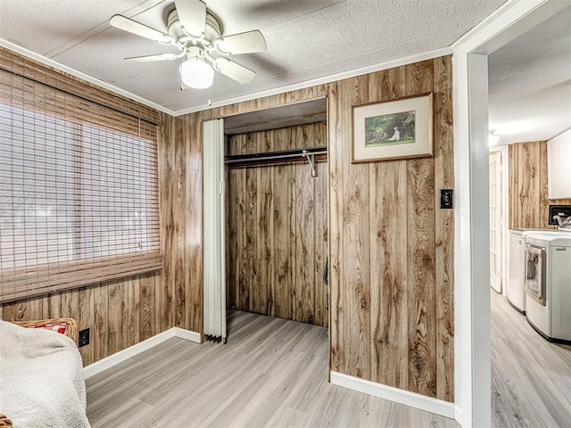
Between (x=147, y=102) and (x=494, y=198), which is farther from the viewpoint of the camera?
(x=494, y=198)

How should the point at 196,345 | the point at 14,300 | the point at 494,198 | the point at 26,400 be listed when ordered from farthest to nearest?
the point at 494,198
the point at 196,345
the point at 14,300
the point at 26,400

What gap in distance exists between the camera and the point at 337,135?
2152 mm

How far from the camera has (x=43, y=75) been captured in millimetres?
1945

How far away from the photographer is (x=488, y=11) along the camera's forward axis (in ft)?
4.75

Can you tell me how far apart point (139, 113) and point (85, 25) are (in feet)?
3.67

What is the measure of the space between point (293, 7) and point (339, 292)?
73.7 inches

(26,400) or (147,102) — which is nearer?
(26,400)

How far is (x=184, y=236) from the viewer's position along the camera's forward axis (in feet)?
9.59

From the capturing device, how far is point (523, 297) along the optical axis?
136 inches

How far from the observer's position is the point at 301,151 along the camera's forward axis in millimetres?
3033

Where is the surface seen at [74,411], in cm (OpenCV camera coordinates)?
(-92, 86, 119)

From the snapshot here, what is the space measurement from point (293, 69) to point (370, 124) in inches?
28.0

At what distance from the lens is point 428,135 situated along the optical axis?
1846mm

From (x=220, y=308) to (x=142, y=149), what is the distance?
69.5 inches

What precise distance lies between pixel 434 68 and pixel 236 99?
1.66 meters

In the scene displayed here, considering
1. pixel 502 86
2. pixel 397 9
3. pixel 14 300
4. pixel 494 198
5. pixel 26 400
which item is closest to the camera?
pixel 26 400

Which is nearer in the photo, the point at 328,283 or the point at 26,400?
the point at 26,400

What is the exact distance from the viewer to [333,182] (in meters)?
2.17

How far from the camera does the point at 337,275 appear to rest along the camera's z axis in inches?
84.7

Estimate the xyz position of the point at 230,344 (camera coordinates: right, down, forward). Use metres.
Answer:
(-0.55, 1.32, 2.77)

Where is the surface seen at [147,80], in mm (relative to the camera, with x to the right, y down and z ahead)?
(-1126, -1089, 2238)

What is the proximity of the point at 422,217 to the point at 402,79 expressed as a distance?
977mm
